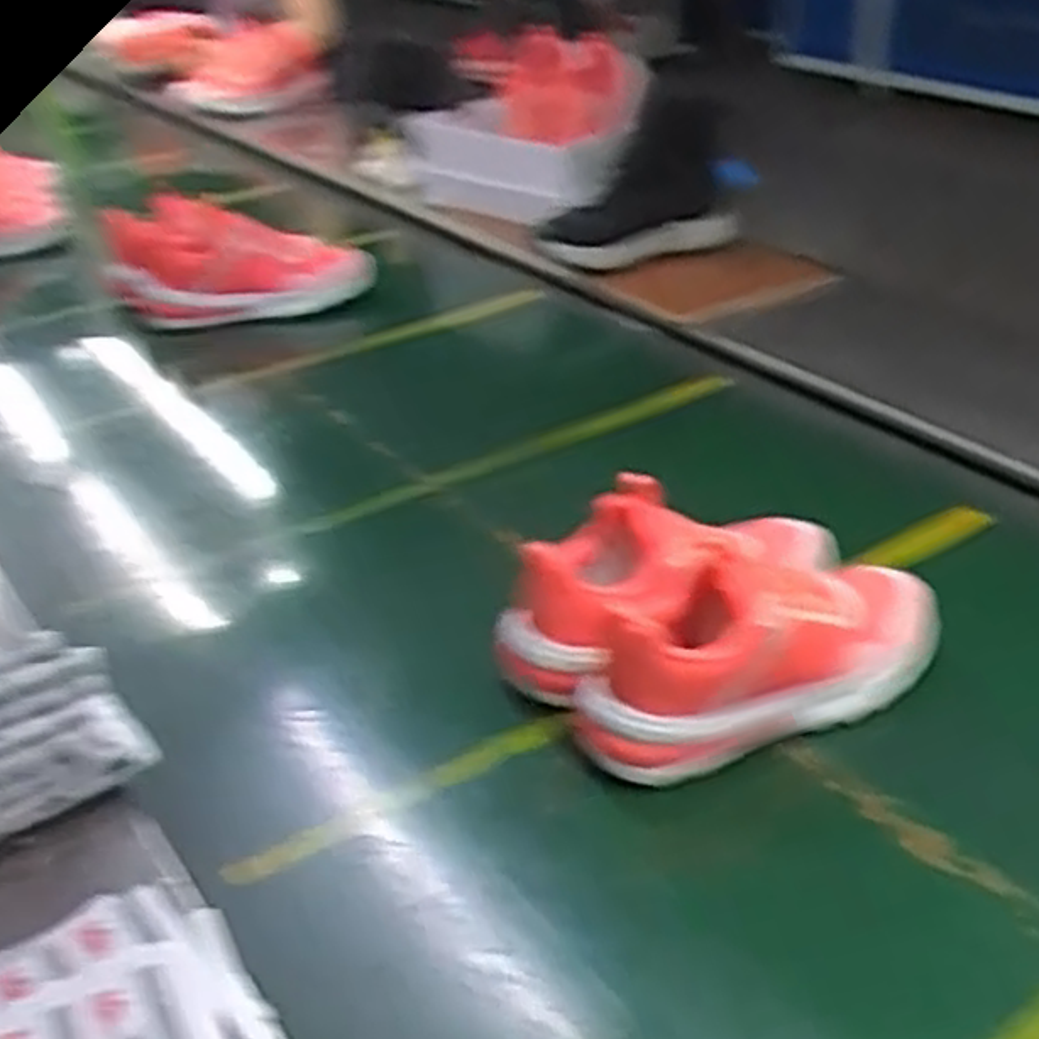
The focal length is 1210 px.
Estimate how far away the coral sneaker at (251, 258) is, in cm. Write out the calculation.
Edges: (103, 269), (377, 269)
Physical span across the view ≈ 35.1 cm
Span in pixels = 377 − 103 = 274 px
Distance from the camera = focal length × physical span ÷ span in pixels = 1210 × 35.1 ÷ 274 = 155.0 cm
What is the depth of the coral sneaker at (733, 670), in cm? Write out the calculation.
Edges: (571, 721), (934, 592)
Physical span across the view ≈ 25.8 cm
Span in pixels = √((934 − 571)² + (721 − 592)²) = 385 px
Distance from the camera = focal length × physical span ÷ span in pixels = 1210 × 25.8 ÷ 385 = 81.1 cm
